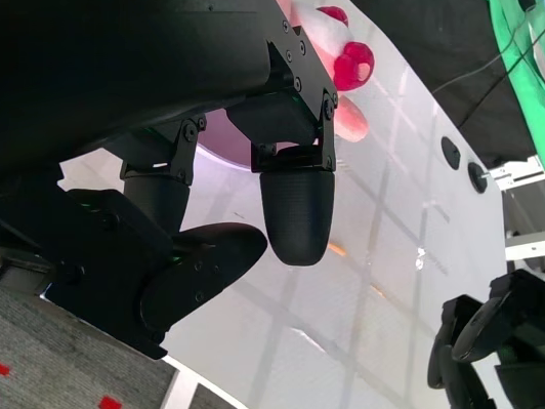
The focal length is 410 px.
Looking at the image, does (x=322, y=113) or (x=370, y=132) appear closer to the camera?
(x=322, y=113)

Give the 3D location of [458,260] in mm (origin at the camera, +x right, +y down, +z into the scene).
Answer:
(263, 79, 571)

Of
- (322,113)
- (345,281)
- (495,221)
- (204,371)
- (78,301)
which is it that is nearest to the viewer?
(78,301)

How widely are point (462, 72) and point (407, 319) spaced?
652 mm

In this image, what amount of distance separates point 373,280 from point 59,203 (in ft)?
1.26

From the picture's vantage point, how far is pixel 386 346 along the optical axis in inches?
15.90

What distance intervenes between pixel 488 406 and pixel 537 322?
5.4 cm

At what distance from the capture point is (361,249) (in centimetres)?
42.0

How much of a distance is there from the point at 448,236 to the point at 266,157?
1.607ft

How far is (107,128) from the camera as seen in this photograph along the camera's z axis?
66 millimetres

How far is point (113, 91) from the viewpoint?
6.3cm

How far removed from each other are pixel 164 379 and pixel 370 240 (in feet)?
2.32

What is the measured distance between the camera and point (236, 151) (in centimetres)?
32.1

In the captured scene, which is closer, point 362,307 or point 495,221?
point 362,307

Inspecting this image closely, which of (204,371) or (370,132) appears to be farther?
(370,132)

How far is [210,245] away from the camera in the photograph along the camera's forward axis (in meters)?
0.11

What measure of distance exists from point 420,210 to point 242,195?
301mm

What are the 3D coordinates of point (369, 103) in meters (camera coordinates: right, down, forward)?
(0.124, -0.131, 0.516)

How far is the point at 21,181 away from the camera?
6.8 cm

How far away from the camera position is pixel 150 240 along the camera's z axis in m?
0.09

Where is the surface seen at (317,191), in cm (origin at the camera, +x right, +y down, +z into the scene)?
(1.6, -0.5, 14.4)

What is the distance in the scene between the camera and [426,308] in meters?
0.48

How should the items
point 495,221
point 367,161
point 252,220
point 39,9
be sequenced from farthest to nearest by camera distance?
point 495,221 > point 367,161 > point 252,220 > point 39,9
